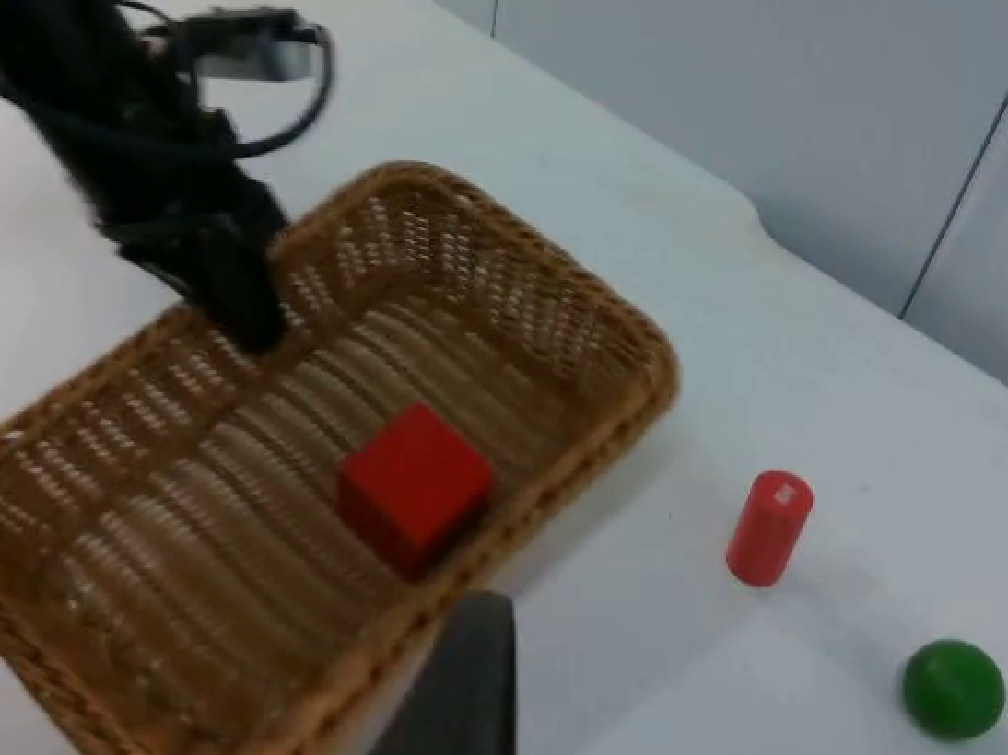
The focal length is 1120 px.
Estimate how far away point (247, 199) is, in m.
0.505
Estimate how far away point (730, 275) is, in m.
0.757
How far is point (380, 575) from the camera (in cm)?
53.4
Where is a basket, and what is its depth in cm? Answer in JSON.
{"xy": [621, 337], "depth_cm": 56.1}
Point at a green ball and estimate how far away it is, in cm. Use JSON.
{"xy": [955, 687], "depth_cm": 50.6}
